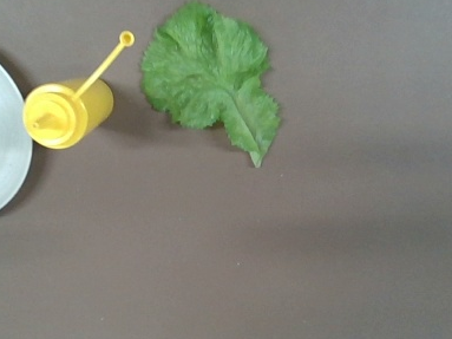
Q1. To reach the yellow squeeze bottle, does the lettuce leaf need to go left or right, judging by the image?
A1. left

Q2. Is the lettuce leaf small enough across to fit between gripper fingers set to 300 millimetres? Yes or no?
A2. yes

